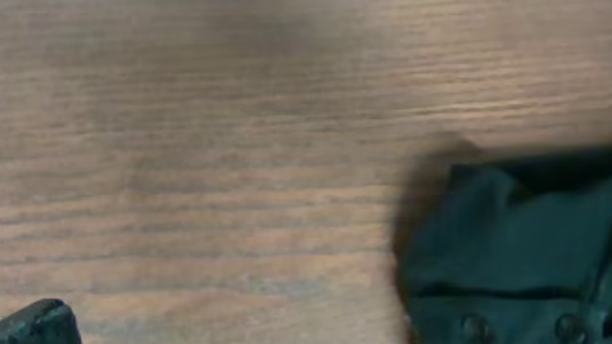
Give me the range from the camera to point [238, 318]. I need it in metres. 0.32 m
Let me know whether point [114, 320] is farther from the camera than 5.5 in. Yep
